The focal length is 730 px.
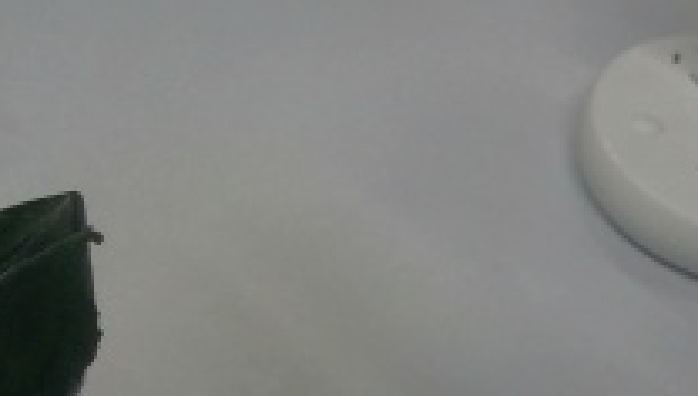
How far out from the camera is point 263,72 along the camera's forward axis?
33.9 centimetres

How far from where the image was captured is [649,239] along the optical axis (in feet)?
0.828

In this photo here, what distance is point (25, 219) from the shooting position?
0.263ft

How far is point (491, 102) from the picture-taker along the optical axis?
0.320 m

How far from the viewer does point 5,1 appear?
38.5cm

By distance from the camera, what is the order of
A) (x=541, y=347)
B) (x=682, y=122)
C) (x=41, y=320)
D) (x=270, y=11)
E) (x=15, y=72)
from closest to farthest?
1. (x=41, y=320)
2. (x=541, y=347)
3. (x=682, y=122)
4. (x=15, y=72)
5. (x=270, y=11)

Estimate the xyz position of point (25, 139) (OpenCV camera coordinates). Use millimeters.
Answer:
(-138, -25, 315)

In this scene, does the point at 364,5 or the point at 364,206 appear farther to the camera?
the point at 364,5

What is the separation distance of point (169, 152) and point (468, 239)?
5.06 inches

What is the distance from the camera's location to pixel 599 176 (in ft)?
0.866

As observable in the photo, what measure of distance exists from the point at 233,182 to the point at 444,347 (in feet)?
0.358

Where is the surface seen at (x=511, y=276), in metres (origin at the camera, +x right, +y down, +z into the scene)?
(0.058, 0.028, 0.259)

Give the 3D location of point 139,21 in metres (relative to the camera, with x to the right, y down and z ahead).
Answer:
(-0.105, -0.089, 0.369)

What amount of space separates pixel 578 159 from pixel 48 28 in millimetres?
264

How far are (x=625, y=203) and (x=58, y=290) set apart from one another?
0.715 ft

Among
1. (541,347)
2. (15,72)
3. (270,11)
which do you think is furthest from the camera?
(270,11)

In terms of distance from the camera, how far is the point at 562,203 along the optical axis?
0.920 ft

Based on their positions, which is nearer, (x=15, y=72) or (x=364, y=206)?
(x=364, y=206)

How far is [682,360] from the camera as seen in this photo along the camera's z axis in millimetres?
234

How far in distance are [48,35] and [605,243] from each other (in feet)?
0.918

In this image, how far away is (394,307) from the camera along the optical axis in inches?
9.92

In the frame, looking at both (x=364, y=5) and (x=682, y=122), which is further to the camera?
(x=364, y=5)

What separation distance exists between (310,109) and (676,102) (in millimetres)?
149
